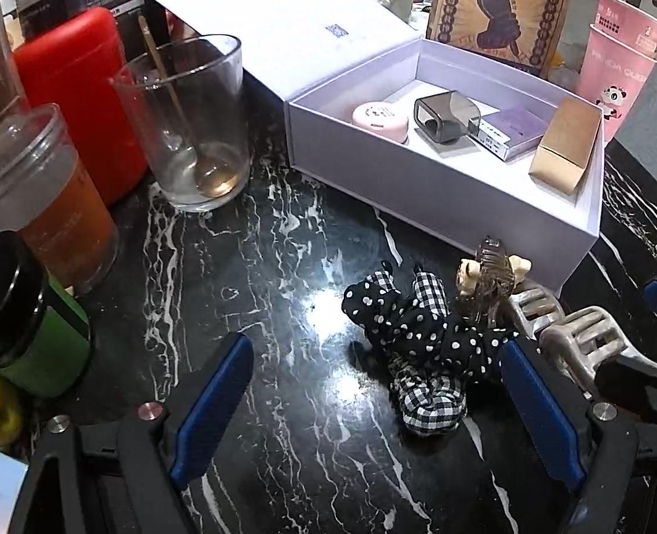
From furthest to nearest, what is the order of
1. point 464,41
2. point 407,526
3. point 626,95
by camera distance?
point 464,41
point 626,95
point 407,526

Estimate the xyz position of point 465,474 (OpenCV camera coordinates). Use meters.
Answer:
(0.063, 0.104, 0.144)

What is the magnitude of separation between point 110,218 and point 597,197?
1.125 ft

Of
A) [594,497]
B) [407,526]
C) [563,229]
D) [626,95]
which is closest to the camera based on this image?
[594,497]

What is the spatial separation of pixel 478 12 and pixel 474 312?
341mm

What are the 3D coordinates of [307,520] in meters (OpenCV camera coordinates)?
(-0.014, 0.119, 0.135)

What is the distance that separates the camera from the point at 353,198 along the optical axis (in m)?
0.255

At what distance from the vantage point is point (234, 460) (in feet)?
0.503

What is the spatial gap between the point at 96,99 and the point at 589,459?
0.308 meters

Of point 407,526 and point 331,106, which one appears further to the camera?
point 331,106

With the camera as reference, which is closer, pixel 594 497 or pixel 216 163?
pixel 594 497

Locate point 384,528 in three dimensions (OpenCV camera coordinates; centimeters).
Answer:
(2.1, 12.3, 13.1)

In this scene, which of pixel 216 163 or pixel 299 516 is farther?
pixel 216 163

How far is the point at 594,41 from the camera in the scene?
0.230 m

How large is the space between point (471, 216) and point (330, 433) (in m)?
0.148

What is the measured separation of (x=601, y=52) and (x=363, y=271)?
328 millimetres

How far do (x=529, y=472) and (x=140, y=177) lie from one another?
0.347 meters

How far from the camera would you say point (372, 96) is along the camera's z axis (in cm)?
31.7

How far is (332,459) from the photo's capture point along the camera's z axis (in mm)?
154

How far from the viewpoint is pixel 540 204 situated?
0.807ft

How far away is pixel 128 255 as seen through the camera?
22.8 cm

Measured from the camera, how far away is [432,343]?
0.147 meters

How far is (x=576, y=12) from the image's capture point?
137.9 cm
